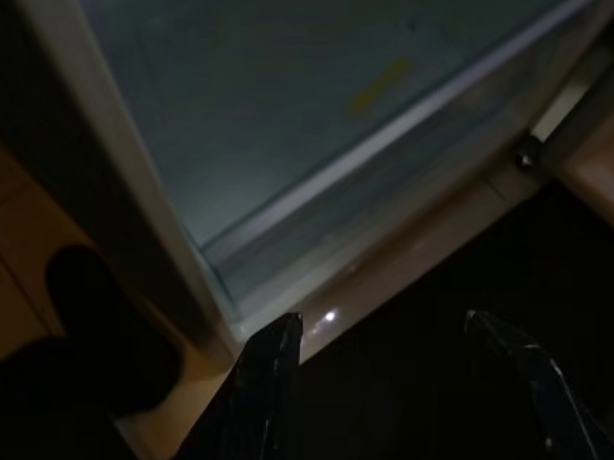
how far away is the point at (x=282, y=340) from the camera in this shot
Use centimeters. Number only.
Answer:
9.4
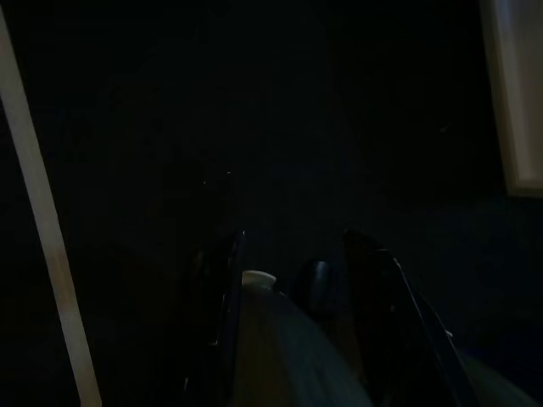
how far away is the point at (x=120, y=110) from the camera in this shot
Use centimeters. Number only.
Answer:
56.7
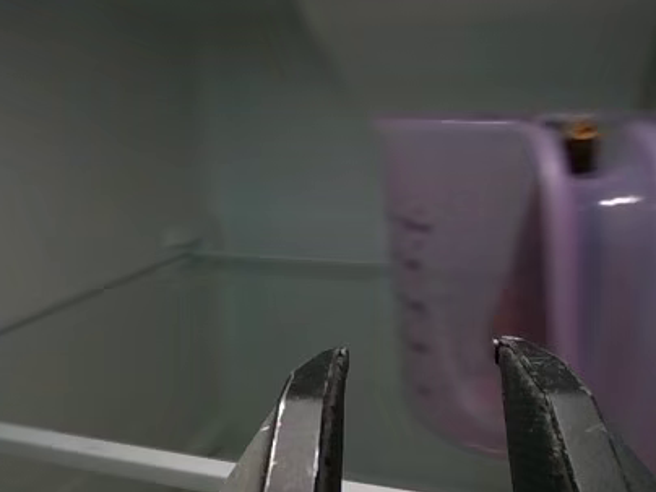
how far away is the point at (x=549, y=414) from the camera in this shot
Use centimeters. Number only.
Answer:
8.0
